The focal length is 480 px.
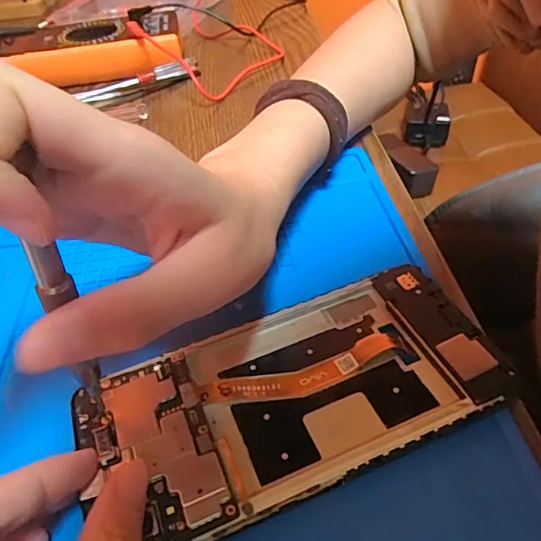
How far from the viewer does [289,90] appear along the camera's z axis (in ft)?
0.80

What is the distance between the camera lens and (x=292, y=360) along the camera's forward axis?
18.7 cm

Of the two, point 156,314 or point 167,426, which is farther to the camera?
point 167,426

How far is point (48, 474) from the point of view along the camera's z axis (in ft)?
0.45

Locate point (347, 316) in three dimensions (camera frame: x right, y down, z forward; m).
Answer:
(0.032, 0.019, 0.201)

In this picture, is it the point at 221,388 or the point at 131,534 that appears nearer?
the point at 131,534

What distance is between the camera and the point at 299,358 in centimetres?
18.8

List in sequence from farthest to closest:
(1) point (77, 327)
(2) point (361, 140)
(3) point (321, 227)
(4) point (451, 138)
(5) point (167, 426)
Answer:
1. (4) point (451, 138)
2. (2) point (361, 140)
3. (3) point (321, 227)
4. (5) point (167, 426)
5. (1) point (77, 327)

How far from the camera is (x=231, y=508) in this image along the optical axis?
14.7cm

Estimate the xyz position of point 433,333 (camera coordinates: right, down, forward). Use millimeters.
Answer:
(62, 24, 186)

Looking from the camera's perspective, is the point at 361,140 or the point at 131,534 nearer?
the point at 131,534

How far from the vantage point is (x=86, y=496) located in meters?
0.15

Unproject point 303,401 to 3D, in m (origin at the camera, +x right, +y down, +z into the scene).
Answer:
(0.012, 0.047, 0.174)

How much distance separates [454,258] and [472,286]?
38 millimetres

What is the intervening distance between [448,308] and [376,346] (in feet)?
0.11

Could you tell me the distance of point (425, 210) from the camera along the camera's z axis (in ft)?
2.73

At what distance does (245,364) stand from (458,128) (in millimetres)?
846

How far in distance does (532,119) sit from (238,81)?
0.72 m

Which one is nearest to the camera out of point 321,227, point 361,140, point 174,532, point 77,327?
point 77,327

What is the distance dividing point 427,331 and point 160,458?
0.352ft

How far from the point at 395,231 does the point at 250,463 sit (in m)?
0.13

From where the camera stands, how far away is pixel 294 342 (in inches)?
7.63

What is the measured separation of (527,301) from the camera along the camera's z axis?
52.4 centimetres
